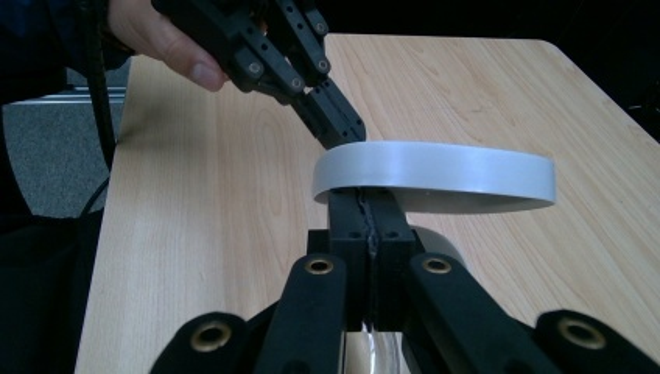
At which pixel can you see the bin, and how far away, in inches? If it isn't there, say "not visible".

not visible

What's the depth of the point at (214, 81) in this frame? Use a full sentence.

The photo places the point at (214, 81) at a depth of 7.4 inches.

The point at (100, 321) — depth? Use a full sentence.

From the viewpoint of this photo, the point at (100, 321) is 8.0 inches away.

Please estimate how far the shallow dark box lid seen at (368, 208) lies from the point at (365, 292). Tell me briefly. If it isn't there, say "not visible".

not visible

